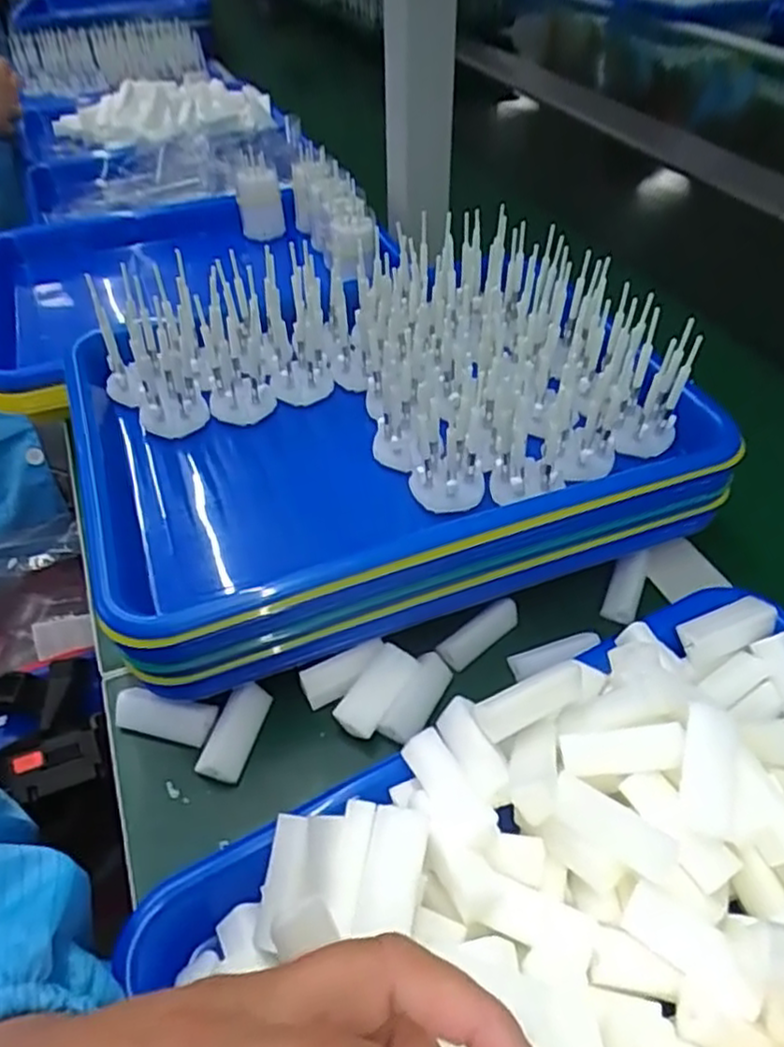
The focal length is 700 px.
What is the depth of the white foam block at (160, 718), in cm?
33.8
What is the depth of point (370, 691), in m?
0.333
